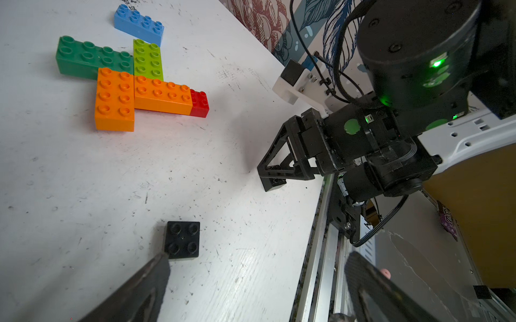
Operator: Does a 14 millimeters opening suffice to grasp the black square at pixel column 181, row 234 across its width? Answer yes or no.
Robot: no
